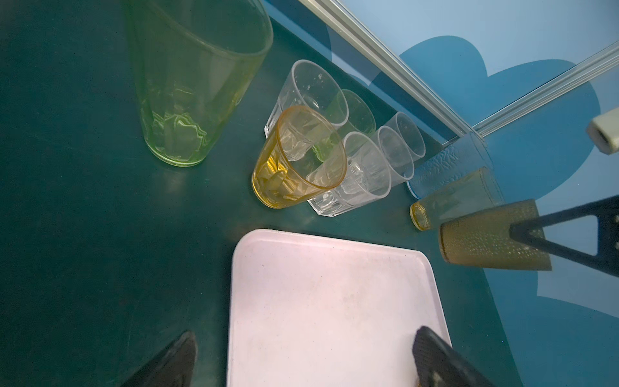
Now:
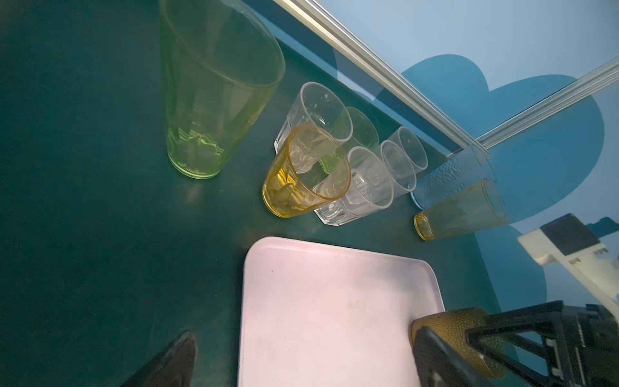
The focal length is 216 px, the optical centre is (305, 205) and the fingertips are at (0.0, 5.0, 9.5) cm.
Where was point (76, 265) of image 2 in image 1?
[39, 263]
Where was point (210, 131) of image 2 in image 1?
[188, 110]
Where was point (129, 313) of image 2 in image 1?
[103, 315]
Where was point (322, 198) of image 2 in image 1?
[316, 187]
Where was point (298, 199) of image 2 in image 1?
[290, 188]
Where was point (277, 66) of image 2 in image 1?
[263, 34]
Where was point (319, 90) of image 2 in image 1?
[313, 70]
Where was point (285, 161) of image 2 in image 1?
[275, 147]
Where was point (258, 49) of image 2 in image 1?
[241, 15]
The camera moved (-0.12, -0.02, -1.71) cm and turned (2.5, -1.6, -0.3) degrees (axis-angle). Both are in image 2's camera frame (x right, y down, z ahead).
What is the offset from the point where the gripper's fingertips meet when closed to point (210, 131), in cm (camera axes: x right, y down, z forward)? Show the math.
Match in image 1: (188, 110)
Lens distortion: small
Without the rotation = (188, 110) rotated by (-2.5, 1.6, 0.3) degrees = (198, 122)
Parallax in x = 198 - 210 = -12 px
Pixels from centre = 198 - 305 = -107 px
Depth = (focal length * move right - pixels from centre * move ahead) / parallax = (216 * (-0.12) - (-107) * (-1.71)) / (-12) = (-25.92 - 182.97) / (-12) = -208.89 / (-12) = 17.4 cm
Right of the camera ≈ -7.7 cm
Down from the camera ≈ -5.6 cm
Offset = (right, down, depth) - fingertips = (-7.7, -5.6, 17.4) - (0.0, 5.0, 9.5) = (-7.7, -10.6, 7.9) cm
If I closed now, would that point be between the fingertips? no
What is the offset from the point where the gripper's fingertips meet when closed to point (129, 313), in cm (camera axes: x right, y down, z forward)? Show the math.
Match in image 1: (103, 315)
Lens distortion: small
Without the rotation = (103, 315) rotated by (-2.5, 1.6, 0.3) degrees = (109, 323)
Parallax in x = 109 - 129 = -20 px
Pixels from centre = 109 - 305 = -196 px
Depth = (focal length * move right - pixels from centre * move ahead) / parallax = (216 * (-0.12) - (-196) * (-1.71)) / (-20) = (-25.92 - 335.16) / (-20) = -361.08 / (-20) = 18.1 cm
Right of the camera ≈ -14.8 cm
Down from the camera ≈ 8.4 cm
Offset = (right, down, depth) - fingertips = (-14.8, 8.4, 18.1) - (0.0, 5.0, 9.5) = (-14.8, 3.4, 8.6) cm
If I closed now, would that point be between the fingertips? no
